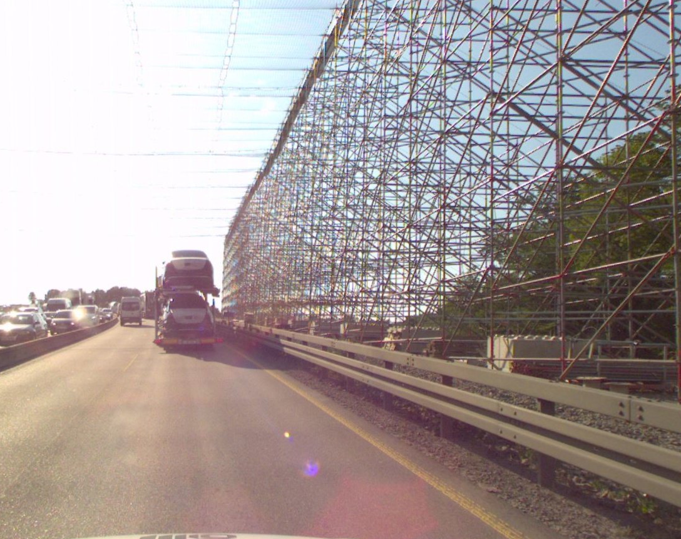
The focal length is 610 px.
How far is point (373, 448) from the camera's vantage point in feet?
22.1

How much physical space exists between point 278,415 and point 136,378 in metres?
5.40

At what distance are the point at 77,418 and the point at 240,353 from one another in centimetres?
1241

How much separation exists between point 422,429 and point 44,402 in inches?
233

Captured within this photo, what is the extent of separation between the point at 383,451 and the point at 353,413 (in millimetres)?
2359

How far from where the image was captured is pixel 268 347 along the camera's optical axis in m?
21.3

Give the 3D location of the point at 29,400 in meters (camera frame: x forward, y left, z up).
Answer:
(9.25, 5.20, -2.17)

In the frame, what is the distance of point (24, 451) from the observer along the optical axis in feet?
19.1

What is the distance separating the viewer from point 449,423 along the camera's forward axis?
770cm

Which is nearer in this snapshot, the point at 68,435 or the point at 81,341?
the point at 68,435

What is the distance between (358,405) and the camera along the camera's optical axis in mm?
9688

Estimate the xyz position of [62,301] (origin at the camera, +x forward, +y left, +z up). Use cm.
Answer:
(5216, 2564, -285)

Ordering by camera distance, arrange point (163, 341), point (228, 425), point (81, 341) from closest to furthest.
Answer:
1. point (228, 425)
2. point (163, 341)
3. point (81, 341)

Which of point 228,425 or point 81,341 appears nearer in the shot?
point 228,425

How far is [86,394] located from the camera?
397 inches

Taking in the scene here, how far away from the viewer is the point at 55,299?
51.9 m

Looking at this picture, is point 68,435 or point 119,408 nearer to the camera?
point 68,435

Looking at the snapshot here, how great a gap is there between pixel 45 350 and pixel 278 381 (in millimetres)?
12087

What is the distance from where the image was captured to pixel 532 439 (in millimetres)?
5385

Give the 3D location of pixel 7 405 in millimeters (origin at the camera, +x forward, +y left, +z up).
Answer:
(8596, 5230, -2125)

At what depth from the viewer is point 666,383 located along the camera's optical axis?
1488 cm

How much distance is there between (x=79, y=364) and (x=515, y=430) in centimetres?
1329

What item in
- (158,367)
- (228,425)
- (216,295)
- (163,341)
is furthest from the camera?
(216,295)
